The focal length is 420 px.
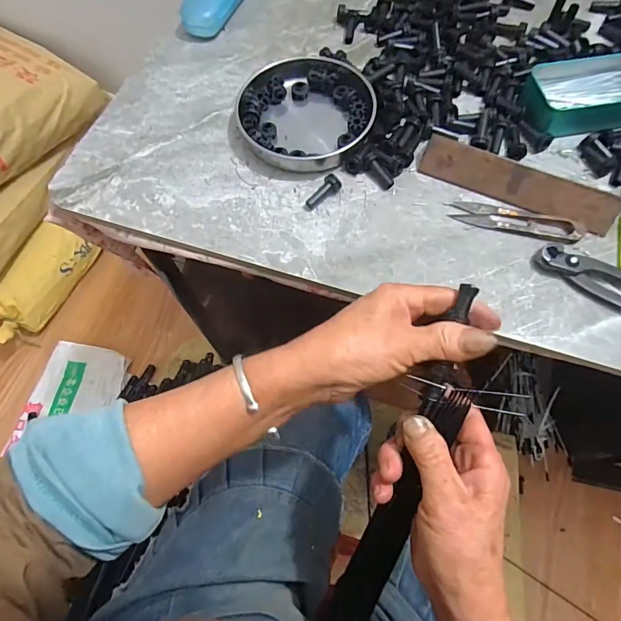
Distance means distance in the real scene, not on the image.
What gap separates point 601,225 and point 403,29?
0.318 metres

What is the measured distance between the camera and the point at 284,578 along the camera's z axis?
41.3cm

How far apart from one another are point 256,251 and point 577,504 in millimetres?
1071

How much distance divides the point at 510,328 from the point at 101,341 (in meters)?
1.127

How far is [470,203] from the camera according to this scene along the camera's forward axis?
404 millimetres

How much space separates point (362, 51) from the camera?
0.497 metres

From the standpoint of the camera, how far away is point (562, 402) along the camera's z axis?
94.5 cm

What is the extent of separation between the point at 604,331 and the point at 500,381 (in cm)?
81.2

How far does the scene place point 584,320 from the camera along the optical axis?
35.5cm

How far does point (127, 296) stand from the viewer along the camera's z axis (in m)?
1.228

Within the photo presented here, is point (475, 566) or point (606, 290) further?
point (606, 290)

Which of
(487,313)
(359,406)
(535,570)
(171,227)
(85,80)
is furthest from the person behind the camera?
(85,80)

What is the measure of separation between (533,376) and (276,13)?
3.164 feet

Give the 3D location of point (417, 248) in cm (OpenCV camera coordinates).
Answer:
(9.9, -5.8, 38.7)

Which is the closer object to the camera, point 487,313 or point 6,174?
point 487,313

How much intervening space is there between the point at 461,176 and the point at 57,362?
3.778 ft

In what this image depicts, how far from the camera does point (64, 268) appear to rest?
117.0 cm

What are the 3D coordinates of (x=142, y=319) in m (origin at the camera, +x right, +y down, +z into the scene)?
(-0.490, 0.026, 1.219)

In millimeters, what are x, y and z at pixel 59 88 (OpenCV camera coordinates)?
(-624, -552, 1037)

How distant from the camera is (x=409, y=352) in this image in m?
0.259

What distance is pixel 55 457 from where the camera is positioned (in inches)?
9.31

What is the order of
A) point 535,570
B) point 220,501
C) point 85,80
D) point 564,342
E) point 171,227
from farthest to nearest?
point 85,80 → point 535,570 → point 220,501 → point 171,227 → point 564,342

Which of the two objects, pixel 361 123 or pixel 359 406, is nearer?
pixel 361 123
